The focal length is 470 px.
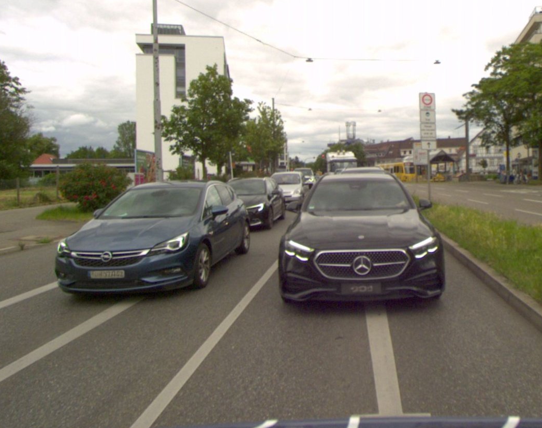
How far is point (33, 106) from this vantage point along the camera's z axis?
61.2 metres

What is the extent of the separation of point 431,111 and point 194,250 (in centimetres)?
1182

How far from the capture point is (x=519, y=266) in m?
6.19

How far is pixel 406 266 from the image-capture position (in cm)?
471

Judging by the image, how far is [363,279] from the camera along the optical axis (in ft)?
15.6

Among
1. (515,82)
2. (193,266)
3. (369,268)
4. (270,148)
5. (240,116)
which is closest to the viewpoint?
(369,268)

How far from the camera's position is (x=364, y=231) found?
18.4 feet

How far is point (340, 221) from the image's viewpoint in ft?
21.2

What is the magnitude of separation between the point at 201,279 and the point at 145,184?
93.1ft

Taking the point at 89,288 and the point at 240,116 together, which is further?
the point at 240,116

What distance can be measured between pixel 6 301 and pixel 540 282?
7.15 meters

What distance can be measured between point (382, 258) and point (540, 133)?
37.6 meters

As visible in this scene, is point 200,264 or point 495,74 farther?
point 495,74

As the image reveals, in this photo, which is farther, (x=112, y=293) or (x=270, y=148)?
(x=270, y=148)

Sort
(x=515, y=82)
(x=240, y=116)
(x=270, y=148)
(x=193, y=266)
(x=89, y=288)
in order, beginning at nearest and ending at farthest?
(x=89, y=288)
(x=193, y=266)
(x=240, y=116)
(x=515, y=82)
(x=270, y=148)

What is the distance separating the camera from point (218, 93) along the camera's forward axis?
31041 mm

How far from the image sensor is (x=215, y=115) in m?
30.8

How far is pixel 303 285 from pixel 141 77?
7984cm

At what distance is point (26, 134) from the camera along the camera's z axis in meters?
60.6

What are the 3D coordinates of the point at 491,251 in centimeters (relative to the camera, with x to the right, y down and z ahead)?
(353, 60, 700)

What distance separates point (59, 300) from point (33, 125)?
2204 inches

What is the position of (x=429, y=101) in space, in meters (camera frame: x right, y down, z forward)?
(5.60, -3.87, 15.38)

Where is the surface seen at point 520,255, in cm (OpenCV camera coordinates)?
(381, 64, 660)
